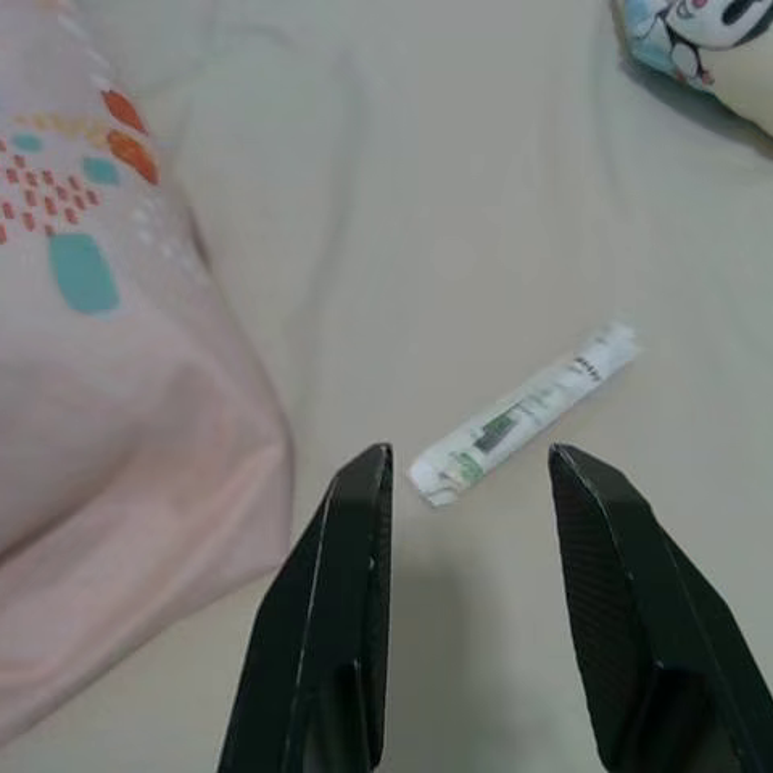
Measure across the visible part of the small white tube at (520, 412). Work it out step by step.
True size ≈ 14.9 cm
Edge pixels: (419, 492), (629, 327)
Size in the image = sqrt((629 - 419)^2 + (492 - 327)^2) = 267 px
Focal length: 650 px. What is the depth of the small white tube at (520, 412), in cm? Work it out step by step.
Distance from the camera = focal length * true size / size in the image = 650 * 14.9 / 267 = 36.3 cm
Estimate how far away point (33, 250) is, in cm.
27.2
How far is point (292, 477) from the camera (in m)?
0.331
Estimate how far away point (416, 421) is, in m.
0.356
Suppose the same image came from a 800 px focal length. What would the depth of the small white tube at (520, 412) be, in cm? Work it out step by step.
Distance from the camera = focal length * true size / size in the image = 800 * 14.9 / 267 = 44.6 cm
